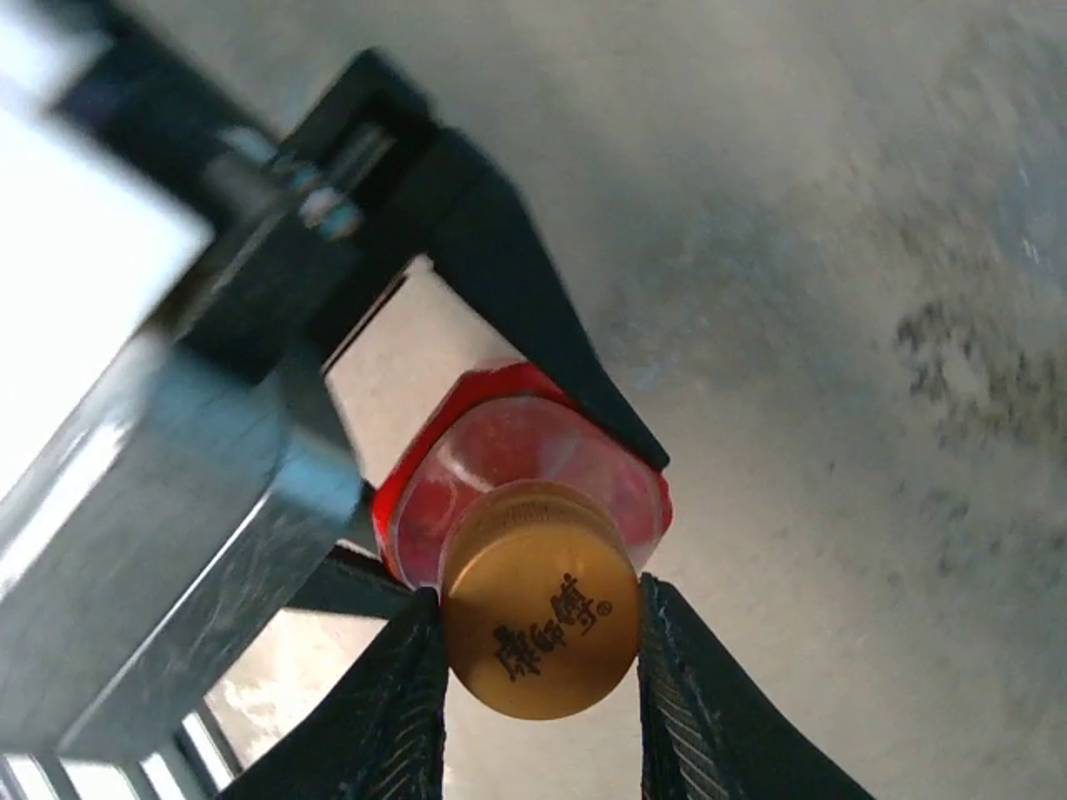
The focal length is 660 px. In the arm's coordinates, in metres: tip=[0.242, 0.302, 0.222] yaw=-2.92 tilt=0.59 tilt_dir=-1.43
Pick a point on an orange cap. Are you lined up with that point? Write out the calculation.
Orange cap: pixel (539, 620)
Going straight down, the gripper lands at: (521, 513)
Gap right in the picture ~ -0.001 m
Gap up in the picture ~ 0.001 m
Picture right, in the arm's axes = (cos(yaw), sin(yaw)) = (cos(-2.92), sin(-2.92)) = (-0.976, -0.220)
Picture up, in the arm's axes = (-sin(yaw), cos(yaw)) = (0.220, -0.976)
Move = gap right * picture right + gap up * picture up = -0.001 * (-0.976, -0.220) + 0.001 * (0.220, -0.976) = (0.001, -0.001) m
Target = tip + move = (0.242, 0.302) + (0.001, -0.001) = (0.243, 0.301) m
Length of the move = sqrt(0.001**2 + (-0.001)**2) = 0.001 m
Lined up (within 0.02 m)? 0.001 < 0.02, so yes
